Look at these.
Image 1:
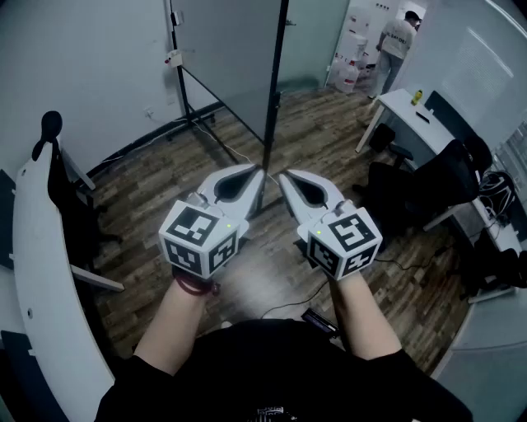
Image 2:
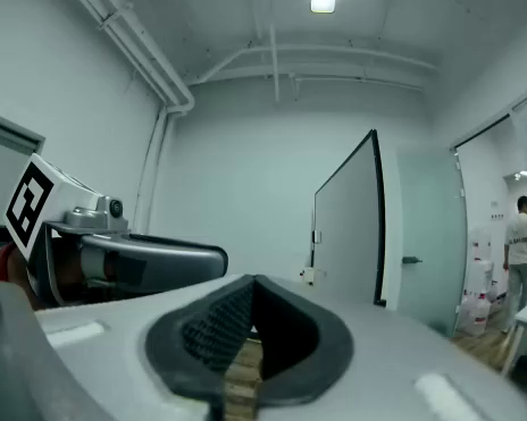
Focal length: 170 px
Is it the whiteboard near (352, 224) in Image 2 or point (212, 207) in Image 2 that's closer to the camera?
the whiteboard near (352, 224) in Image 2
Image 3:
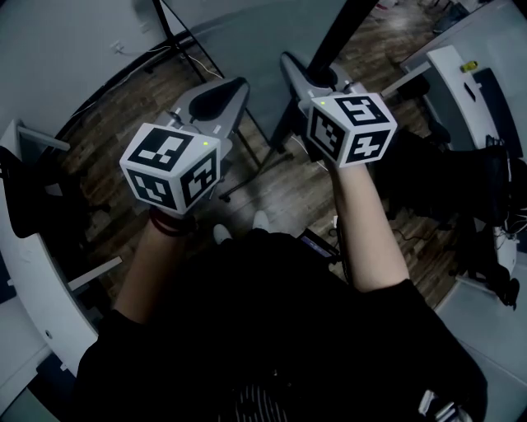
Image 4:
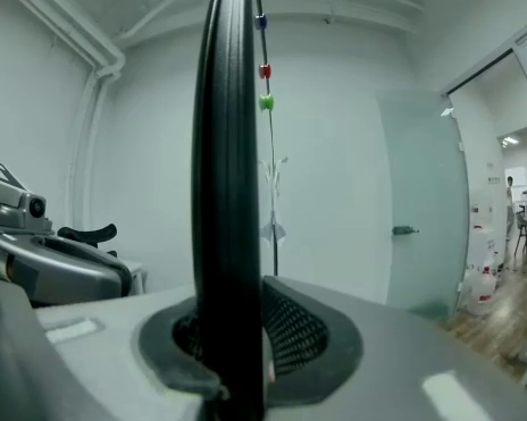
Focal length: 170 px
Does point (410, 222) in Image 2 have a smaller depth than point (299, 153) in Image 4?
no
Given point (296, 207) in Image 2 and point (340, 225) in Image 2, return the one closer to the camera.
point (340, 225) in Image 2
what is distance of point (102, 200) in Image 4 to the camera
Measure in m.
1.51 meters
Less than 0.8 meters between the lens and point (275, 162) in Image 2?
no
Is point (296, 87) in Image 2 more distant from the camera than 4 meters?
no
